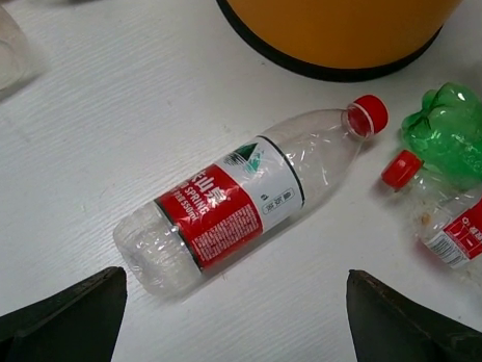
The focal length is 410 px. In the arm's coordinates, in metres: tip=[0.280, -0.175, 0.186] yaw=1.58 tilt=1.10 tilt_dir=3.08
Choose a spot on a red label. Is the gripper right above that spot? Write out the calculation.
Red label: at (216, 215)
Where the gripper would land: (212, 299)
Offset right in the image ~ -0.002 m
Offset up in the image ~ 0.052 m
Image right, in the arm's axes = (cos(yaw), sin(yaw)) = (cos(1.58), sin(1.58)) = (-0.009, 1.000)
Image up, in the arm's axes = (-sin(yaw), cos(yaw)) = (-1.000, -0.009)
Move = offset right * image right + offset up * image up = -0.002 * (-0.009, 1.000) + 0.052 * (-1.000, -0.009) = (-0.052, -0.002) m
Target = tip + move = (0.280, -0.175) + (-0.052, -0.002) = (0.228, -0.177) m
Distance to move = sqrt((-0.052)**2 + (-0.002)**2) = 0.052 m
Lined up (within 0.02 m)? 0.052 >= 0.02, so no
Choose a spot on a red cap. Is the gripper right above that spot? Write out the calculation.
Red cap: at (407, 163)
Where the gripper would land: (212, 299)
Offset right in the image ~ 0.144 m
Offset up in the image ~ 0.102 m
Image right, in the arm's axes = (cos(yaw), sin(yaw)) = (cos(1.58), sin(1.58)) = (-0.009, 1.000)
Image up, in the arm's axes = (-sin(yaw), cos(yaw)) = (-1.000, -0.009)
Move = offset right * image right + offset up * image up = 0.144 * (-0.009, 1.000) + 0.102 * (-1.000, -0.009) = (-0.103, 0.143) m
Target = tip + move = (0.280, -0.175) + (-0.103, 0.143) = (0.177, -0.032) m
Distance to move = sqrt((-0.103)**2 + 0.143**2) = 0.176 m
Lined up (within 0.02 m)? 0.176 >= 0.02, so no
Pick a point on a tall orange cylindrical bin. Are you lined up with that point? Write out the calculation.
Tall orange cylindrical bin: at (341, 30)
Where the gripper would land: (212, 299)
Offset right in the image ~ 0.088 m
Offset up in the image ~ 0.196 m
Image right, in the arm's axes = (cos(yaw), sin(yaw)) = (cos(1.58), sin(1.58)) = (-0.009, 1.000)
Image up, in the arm's axes = (-sin(yaw), cos(yaw)) = (-1.000, -0.009)
Move = offset right * image right + offset up * image up = 0.088 * (-0.009, 1.000) + 0.196 * (-1.000, -0.009) = (-0.197, 0.086) m
Target = tip + move = (0.280, -0.175) + (-0.197, 0.086) = (0.083, -0.089) m
Distance to move = sqrt((-0.197)**2 + 0.086**2) = 0.215 m
Lined up (within 0.02 m)? 0.215 >= 0.02, so no
